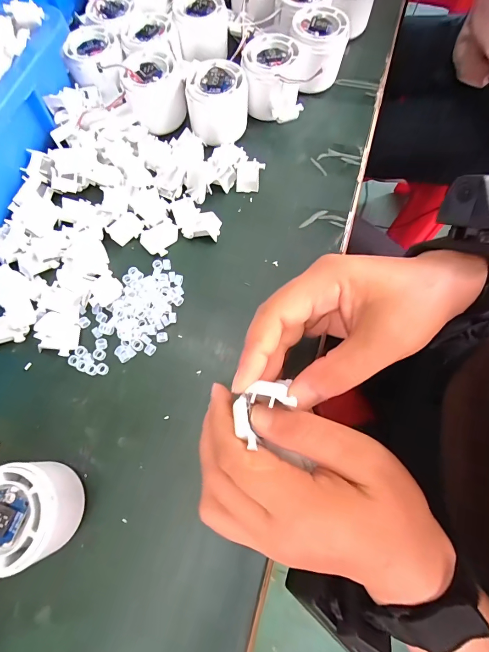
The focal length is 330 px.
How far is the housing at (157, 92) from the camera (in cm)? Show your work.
Edge pixels: (153, 49), (153, 134)
True size ≈ 8.7 cm
Size in the image = 134 - 49 = 85 px
Distance from the camera = focal length × true size / size in the image = 330 × 8.7 / 85 = 33.8 cm
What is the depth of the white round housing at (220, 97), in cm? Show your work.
Edge pixels: (216, 59), (216, 146)
True size ≈ 8.5 cm
Size in the image = 146 - 59 = 87 px
Distance from the camera = focal length × true size / size in the image = 330 × 8.5 / 87 = 32.2 cm
